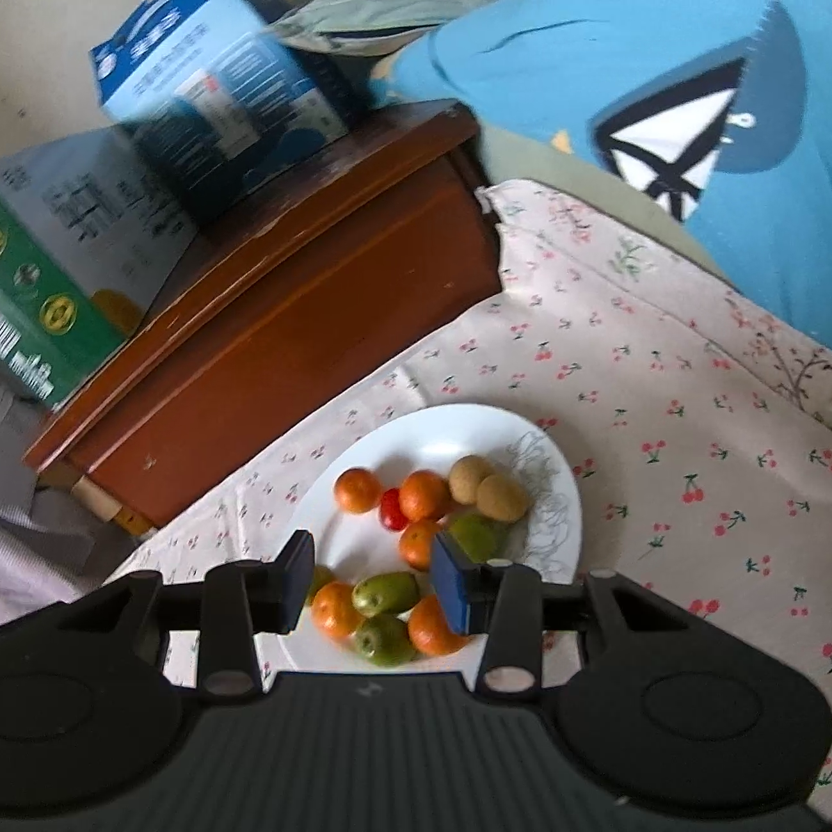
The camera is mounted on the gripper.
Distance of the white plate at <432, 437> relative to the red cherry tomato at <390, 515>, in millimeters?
Approximately 66 millimeters
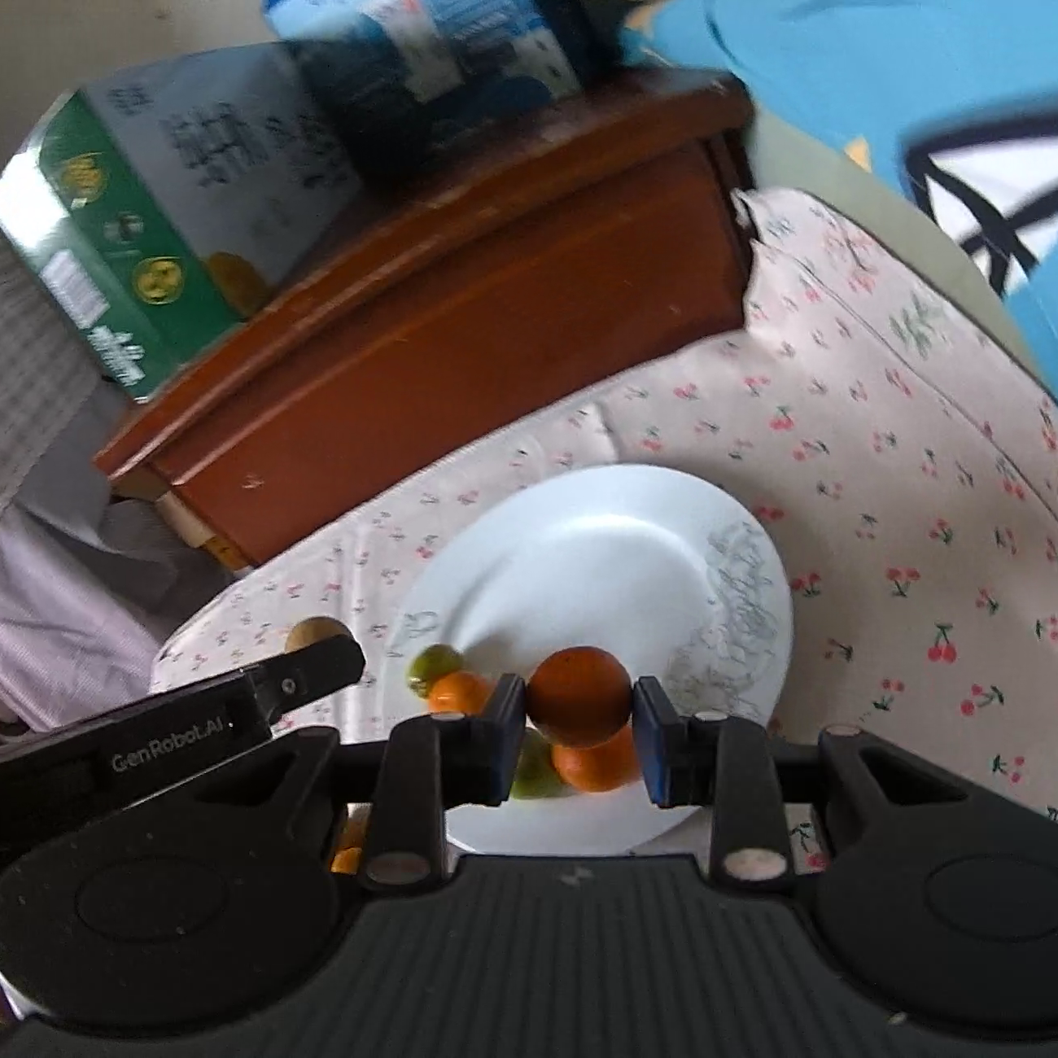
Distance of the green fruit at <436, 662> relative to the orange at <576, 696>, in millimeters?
Approximately 158 millimeters
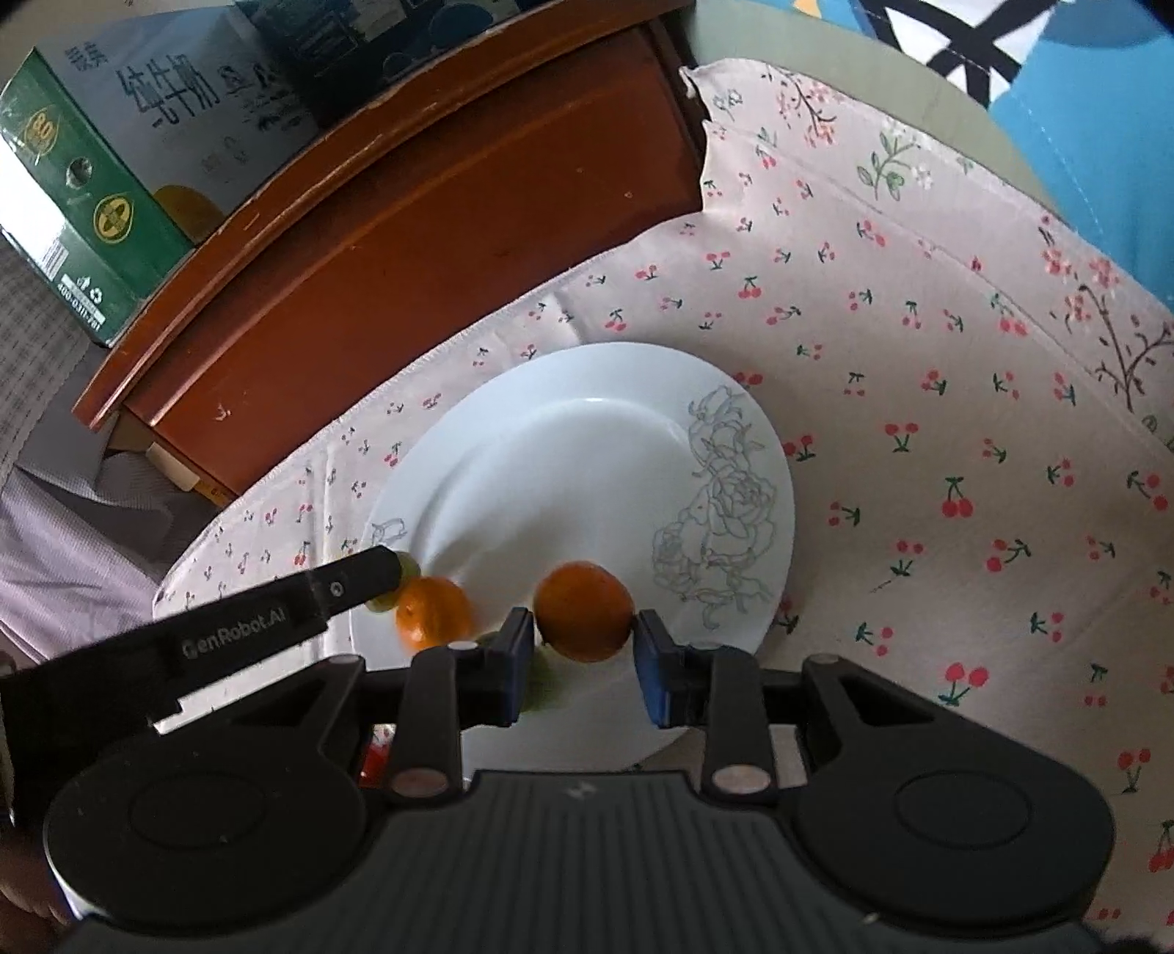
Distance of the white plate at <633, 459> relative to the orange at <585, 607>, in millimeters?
Approximately 109 millimeters
